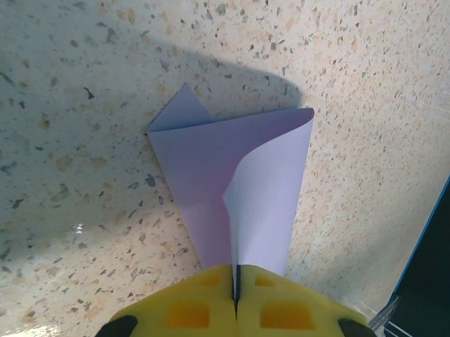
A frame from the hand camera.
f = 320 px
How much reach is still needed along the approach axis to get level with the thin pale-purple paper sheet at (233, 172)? About 1.4 inches.
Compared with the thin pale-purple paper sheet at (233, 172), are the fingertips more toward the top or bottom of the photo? The fingertips are closer to the bottom edge than the thin pale-purple paper sheet at (233, 172).
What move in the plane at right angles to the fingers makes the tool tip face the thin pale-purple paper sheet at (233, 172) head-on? Slide 0.1 inches left and 0.7 inches up.
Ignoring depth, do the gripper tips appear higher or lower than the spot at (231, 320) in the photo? In the photo, the gripper tips appear higher than the spot at (231, 320).
